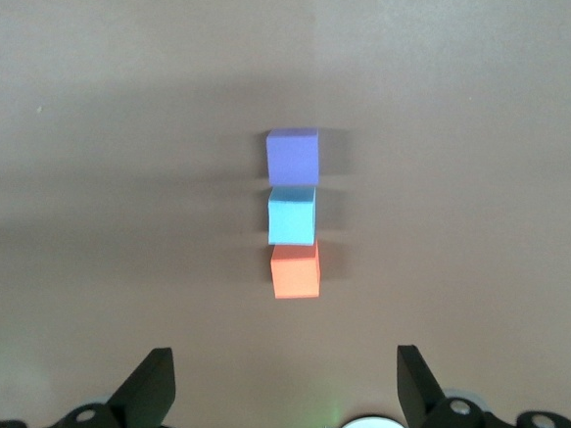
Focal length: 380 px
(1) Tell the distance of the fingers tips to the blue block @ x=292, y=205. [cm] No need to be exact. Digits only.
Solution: 32
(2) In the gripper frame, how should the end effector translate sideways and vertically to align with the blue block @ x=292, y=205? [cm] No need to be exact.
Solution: left: 1; up: 3
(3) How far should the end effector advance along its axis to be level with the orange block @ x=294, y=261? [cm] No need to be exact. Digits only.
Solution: 35
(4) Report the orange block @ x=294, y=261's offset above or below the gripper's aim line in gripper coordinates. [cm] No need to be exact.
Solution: down: 5
